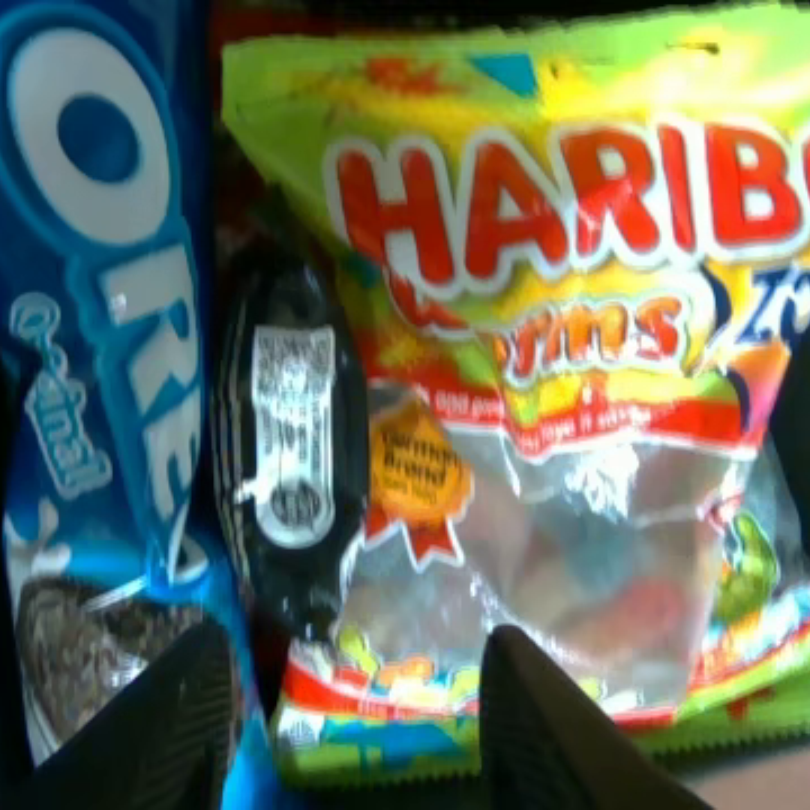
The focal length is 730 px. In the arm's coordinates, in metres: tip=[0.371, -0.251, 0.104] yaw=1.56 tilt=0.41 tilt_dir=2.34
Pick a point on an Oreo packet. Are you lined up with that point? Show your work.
Oreo packet: pixel (57, 88)
Where the gripper would land: (288, 569)
Error right in the image: about -0.033 m
Error up in the image: about 0.074 m
Image right, in the arm's axes = (cos(yaw), sin(yaw)) = (cos(1.56), sin(1.56)) = (0.011, 1.000)
Image up, in the arm's axes = (-sin(yaw), cos(yaw)) = (-1.000, 0.011)
Move = error right * image right + error up * image up = -0.033 * (0.011, 1.000) + 0.074 * (-1.000, 0.011) = (-0.074, -0.032) m
Goal = tip + move = (0.371, -0.251) + (-0.074, -0.032) = (0.297, -0.283) m
Length of the move = sqrt((-0.074)^2 + (-0.032)^2) = 0.081 m
Lined up (within 0.02 m)? 0.081 >= 0.02, so no
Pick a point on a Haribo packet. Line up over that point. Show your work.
Haribo packet: pixel (601, 194)
Where the gripper would land: (288, 569)
Error right in the image: about 0.052 m
Error up in the image: about 0.064 m
Image right, in the arm's axes = (cos(yaw), sin(yaw)) = (cos(1.56), sin(1.56)) = (0.011, 1.000)
Image up, in the arm's axes = (-sin(yaw), cos(yaw)) = (-1.000, 0.011)
Move = error right * image right + error up * image up = 0.052 * (0.011, 1.000) + 0.064 * (-1.000, 0.011) = (-0.063, 0.053) m
Goal = tip + move = (0.371, -0.251) + (-0.063, 0.053) = (0.308, -0.198) m
Length of the move = sqrt((-0.063)^2 + 0.053^2) = 0.082 m
Already lined up (within 0.02 m)? 0.082 >= 0.02, so no
